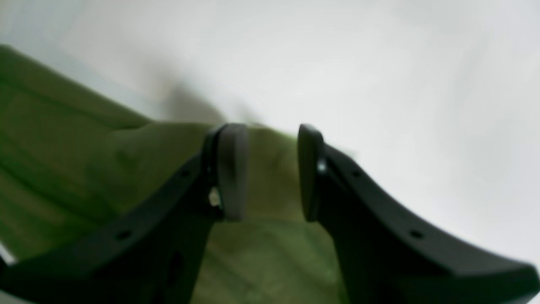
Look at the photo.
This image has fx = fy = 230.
From the lens, the spot at column 440, row 130 is about 21.8 cm away.
distance from the spot at column 459, row 56 to the spot at column 426, row 24 is roughly 4.4 cm
The estimated depth of the spot at column 374, row 44 from the camera is 21.6 cm.
From where the picture was taken, the spot at column 403, row 122 is about 21.7 cm away.
Along the camera's viewing axis, the spot at column 440, row 104 is 21.8 cm out.
